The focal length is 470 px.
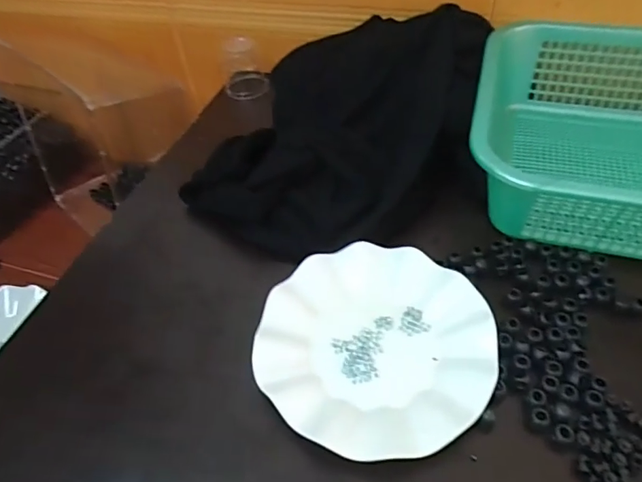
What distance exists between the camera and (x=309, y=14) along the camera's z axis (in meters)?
0.624

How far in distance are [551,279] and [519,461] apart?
0.160 meters

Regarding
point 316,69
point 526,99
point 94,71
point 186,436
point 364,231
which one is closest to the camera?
point 186,436

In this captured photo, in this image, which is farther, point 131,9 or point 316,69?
point 131,9

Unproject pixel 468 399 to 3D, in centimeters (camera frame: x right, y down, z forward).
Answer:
(10.8, 11.7, 34.2)

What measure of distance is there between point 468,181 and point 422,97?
0.321 feet

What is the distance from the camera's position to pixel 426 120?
0.469m

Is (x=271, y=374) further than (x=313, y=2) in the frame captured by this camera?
No

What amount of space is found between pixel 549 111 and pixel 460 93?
0.170m

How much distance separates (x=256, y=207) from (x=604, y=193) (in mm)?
304

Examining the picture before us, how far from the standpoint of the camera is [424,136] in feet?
1.529

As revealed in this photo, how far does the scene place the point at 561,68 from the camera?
1.838 ft

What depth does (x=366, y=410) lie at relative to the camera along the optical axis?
35.1cm

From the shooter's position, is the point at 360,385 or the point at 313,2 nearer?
the point at 360,385

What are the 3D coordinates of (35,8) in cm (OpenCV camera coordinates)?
(-43.2, -35.2, 70.5)

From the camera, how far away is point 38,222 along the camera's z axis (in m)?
0.824

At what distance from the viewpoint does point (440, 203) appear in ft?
1.512

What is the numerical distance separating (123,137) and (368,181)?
25.07 inches

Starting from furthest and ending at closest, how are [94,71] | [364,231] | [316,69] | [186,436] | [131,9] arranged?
[94,71]
[131,9]
[316,69]
[364,231]
[186,436]

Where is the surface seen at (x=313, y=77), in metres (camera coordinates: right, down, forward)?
(-0.008, -0.172, 0.489)

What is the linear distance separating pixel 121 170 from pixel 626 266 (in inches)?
32.25

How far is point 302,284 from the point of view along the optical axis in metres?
0.416

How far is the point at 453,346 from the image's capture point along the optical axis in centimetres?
37.7
